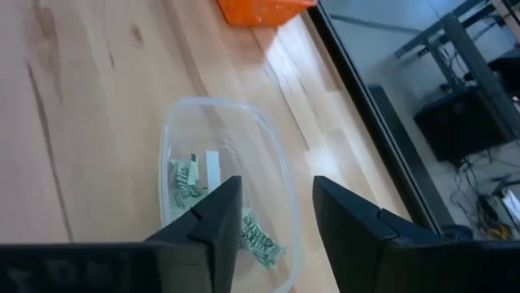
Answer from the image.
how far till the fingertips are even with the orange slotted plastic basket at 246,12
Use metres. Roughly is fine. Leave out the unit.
0.23

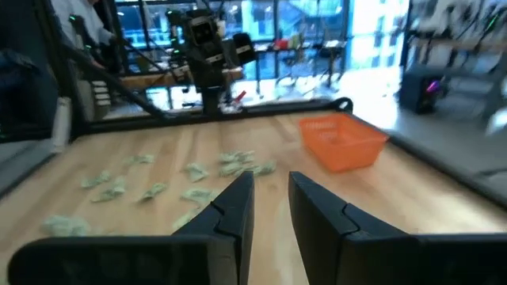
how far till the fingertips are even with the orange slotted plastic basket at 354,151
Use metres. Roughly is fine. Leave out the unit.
0.30

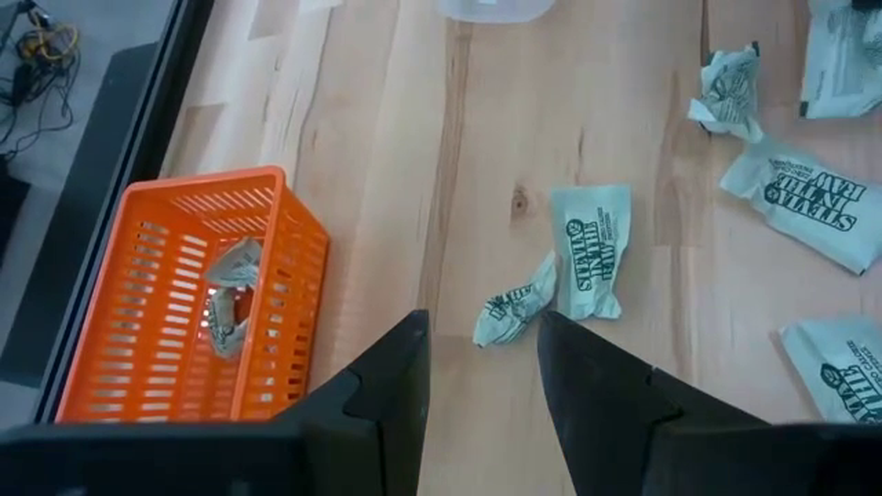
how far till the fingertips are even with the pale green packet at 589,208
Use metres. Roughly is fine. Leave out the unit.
0.10

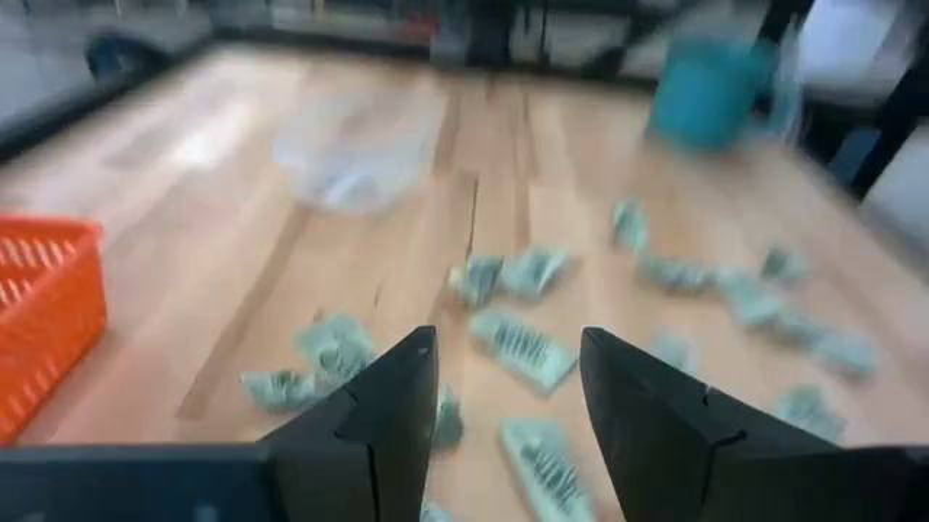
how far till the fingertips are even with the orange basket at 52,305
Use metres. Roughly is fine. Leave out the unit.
0.09

